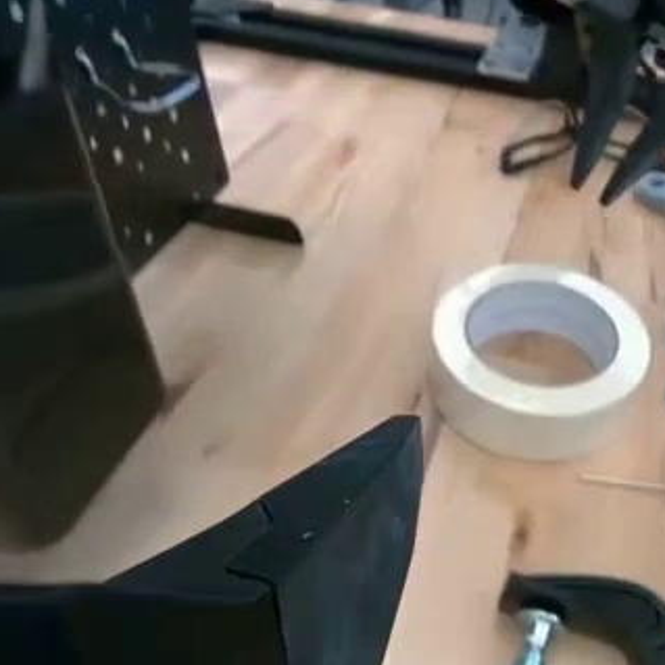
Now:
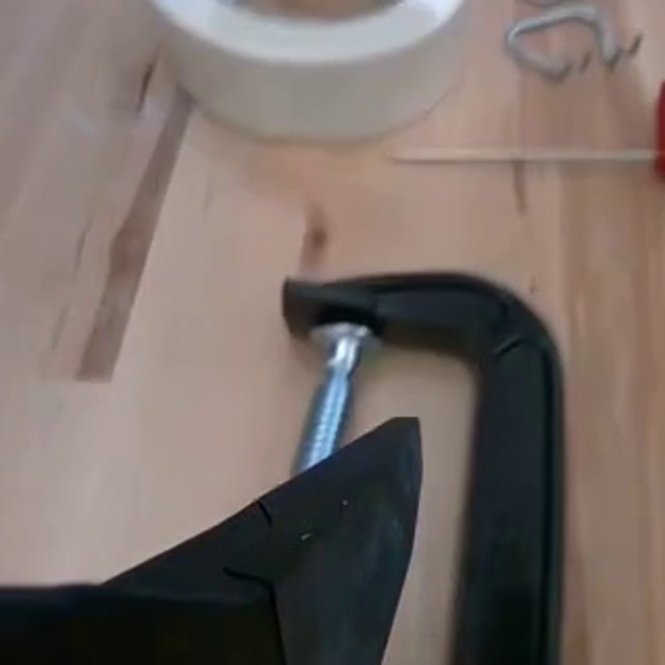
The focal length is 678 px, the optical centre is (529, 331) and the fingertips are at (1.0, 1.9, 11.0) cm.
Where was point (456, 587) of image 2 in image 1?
out of view
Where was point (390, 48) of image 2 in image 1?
[590, 410]
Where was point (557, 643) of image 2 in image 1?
out of view
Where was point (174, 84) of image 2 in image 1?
[432, 403]
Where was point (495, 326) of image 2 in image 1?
[650, 628]
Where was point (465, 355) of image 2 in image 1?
[626, 649]
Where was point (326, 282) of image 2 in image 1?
[531, 575]
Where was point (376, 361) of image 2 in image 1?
[561, 644]
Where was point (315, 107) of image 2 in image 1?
[531, 439]
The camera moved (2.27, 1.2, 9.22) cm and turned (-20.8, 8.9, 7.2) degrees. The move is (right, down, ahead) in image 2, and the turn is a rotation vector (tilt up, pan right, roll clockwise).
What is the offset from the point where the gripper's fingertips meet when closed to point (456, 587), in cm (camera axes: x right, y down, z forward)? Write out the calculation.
In image 1: out of view, so can't triangulate
Depth by eye ≈ 17.8 cm
Right of the camera = (x - centre x) * depth / focal length = (456 - 529) * 17.8 / 678 = -1.9 cm
Down from the camera = (y - centre y) * depth / focal length = (587 - 331) * 17.8 / 678 = 6.7 cm
From the fingertips = (right, down, depth) - fingertips = (-1.9, 6.7, 17.8) - (1.0, 1.9, 11.0) = (-2.9, 4.8, 6.8) cm
Between the fingers? no
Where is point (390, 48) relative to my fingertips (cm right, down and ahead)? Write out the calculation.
In image 1: (590, 410)
Lens distortion: small
With the camera's turn undone = (590, 410) rotated by (20.8, -8.9, -7.2) degrees = (477, 159)
Shift in y = 159 - 48 = 111 px
Pixels from centre = 159 - 331 = -172 px
Depth = (focal length * move down - pixels from centre * move ahead) / shift = (678 * 1.2 - (-172) * 9.22) / 111 = (813.6 - (-1585.84)) / 111 = 2399.44 / 111 = 21.6 cm
Right of the camera = (x - centre x) * depth / focal length = (390 - 529) * 21.6 / 678 = -4.4 cm
Down from the camera = (y - centre y) * depth / focal length = (48 - 331) * 21.6 / 678 = -9.0 cm
From the fingertips = (right, down, depth) - fingertips = (-4.4, -9.0, 21.6) - (1.0, 1.9, 11.0) = (-5.4, -10.9, 10.6) cm
Between the fingers? no
